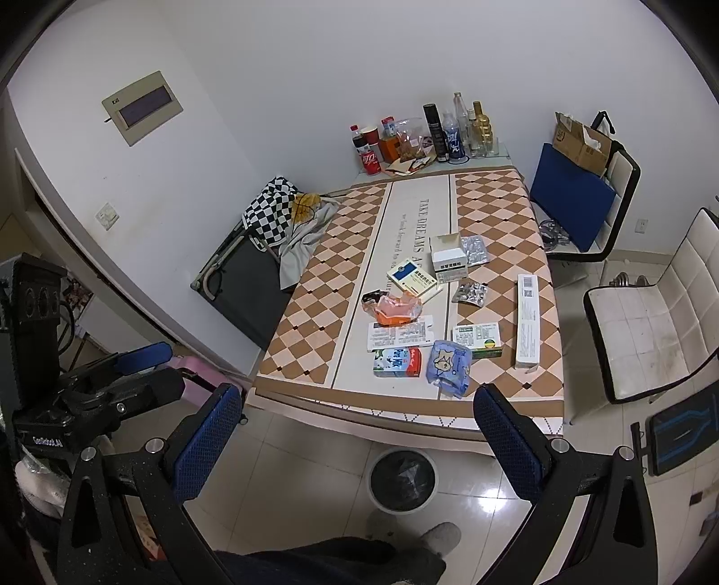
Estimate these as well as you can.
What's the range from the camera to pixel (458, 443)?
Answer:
approximately 404 mm
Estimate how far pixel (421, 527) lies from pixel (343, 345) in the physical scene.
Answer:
approximately 827 mm
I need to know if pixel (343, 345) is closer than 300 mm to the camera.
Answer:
no
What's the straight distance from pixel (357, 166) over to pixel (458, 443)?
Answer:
approximately 1244 mm
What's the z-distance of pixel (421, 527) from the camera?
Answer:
approximately 787 mm
